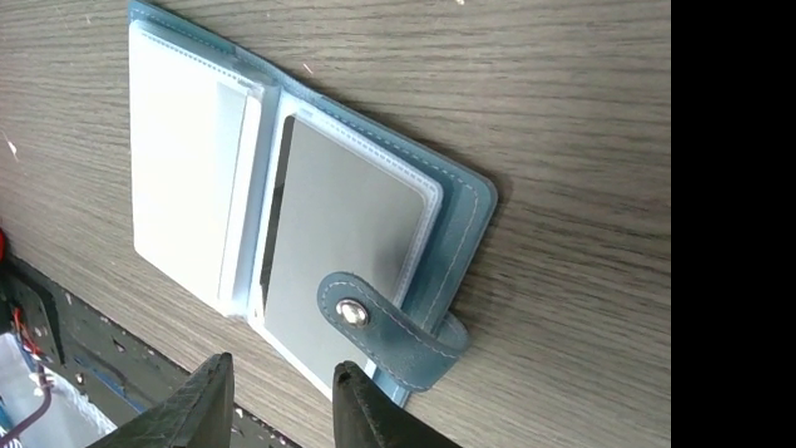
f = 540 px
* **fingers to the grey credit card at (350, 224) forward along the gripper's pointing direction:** 3.7cm
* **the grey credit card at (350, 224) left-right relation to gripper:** right
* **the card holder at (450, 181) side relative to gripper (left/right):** right
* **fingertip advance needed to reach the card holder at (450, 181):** 2.6cm
